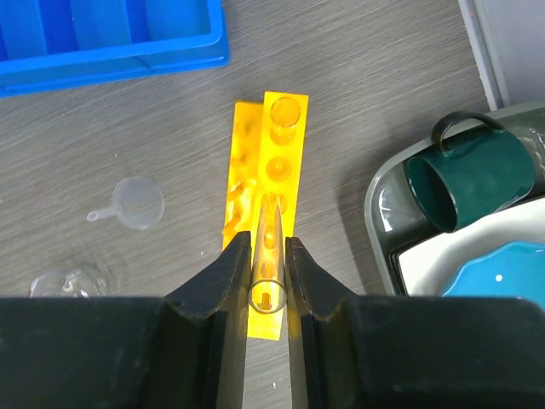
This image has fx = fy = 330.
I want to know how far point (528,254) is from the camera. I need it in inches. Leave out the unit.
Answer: 13.3
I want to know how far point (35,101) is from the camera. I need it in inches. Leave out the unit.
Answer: 15.0
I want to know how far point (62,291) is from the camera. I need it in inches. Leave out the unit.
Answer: 15.9
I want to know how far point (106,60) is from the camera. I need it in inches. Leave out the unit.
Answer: 11.5
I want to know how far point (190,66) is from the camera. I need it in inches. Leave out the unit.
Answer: 14.3
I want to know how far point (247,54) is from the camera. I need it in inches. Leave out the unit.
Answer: 14.7
